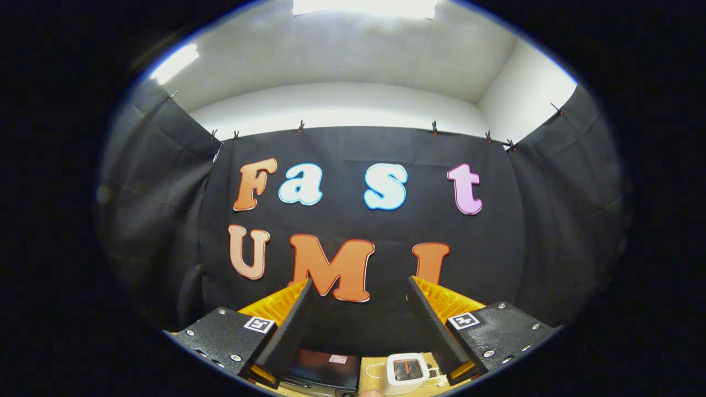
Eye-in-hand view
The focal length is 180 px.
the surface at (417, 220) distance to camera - 66.3 cm
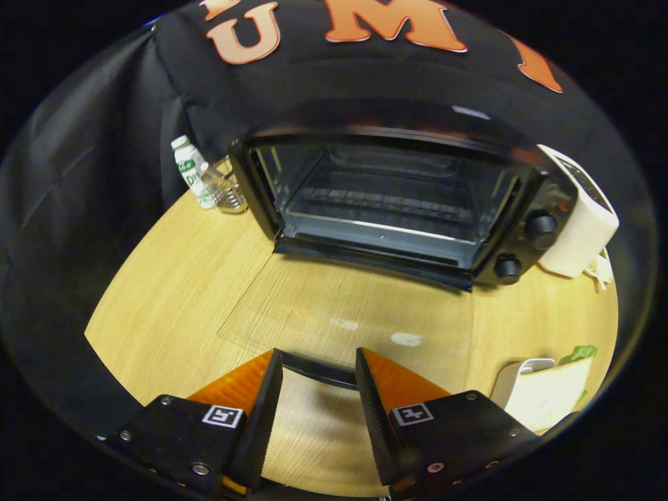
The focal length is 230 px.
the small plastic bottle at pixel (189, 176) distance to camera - 37.2 cm
